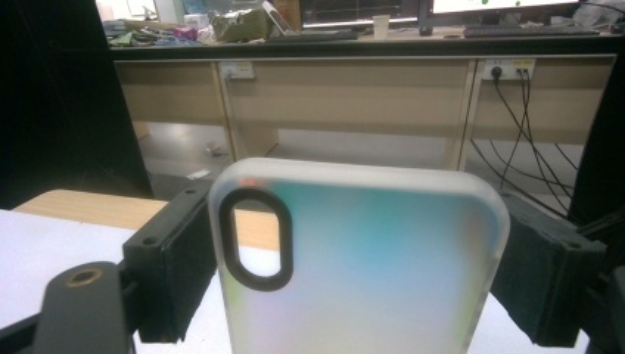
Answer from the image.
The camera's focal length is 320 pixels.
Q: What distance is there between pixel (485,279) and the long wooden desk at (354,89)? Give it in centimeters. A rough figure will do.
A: 149
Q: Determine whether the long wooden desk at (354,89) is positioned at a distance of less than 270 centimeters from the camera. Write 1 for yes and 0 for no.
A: 1
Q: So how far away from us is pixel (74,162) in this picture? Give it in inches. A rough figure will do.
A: 54
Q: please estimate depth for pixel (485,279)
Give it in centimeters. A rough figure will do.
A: 7
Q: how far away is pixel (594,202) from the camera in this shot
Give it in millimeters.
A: 1056
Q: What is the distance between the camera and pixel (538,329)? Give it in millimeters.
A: 75
